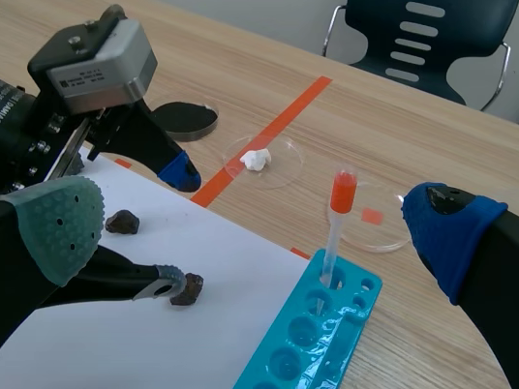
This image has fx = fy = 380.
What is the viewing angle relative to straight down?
43°
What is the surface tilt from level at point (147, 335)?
1°
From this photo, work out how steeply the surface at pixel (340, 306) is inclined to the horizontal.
2°
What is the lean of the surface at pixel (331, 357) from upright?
53°
